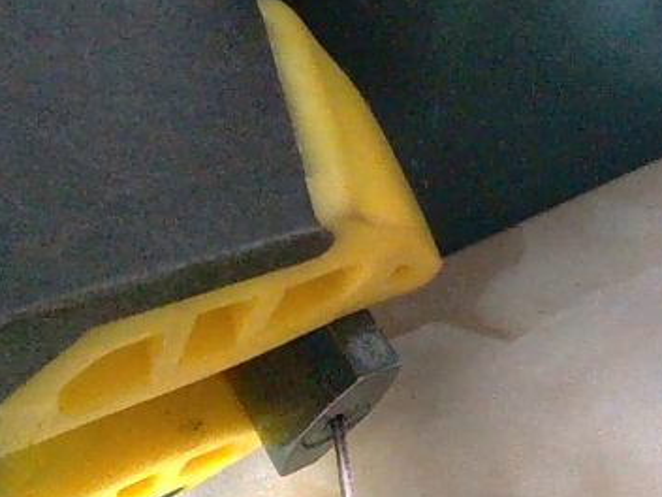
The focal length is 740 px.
Q: From where this photo was taken, how far away is the padlock @ column 315, row 390? A rough figure will do.
A: 98mm
Q: Out of the point at column 523, row 189 and the point at column 42, row 145, which is closer in?
A: the point at column 42, row 145
Q: Guess how far the point at column 638, row 8 is from the lens. A rough figure will do.
A: 104mm
Q: What's the z-distance of the point at column 85, row 187 from the camera? A rough figure will do.
A: 70mm
Q: Which one is less deep in the scene, the point at column 377, row 74 or the point at column 315, row 300?
A: the point at column 315, row 300
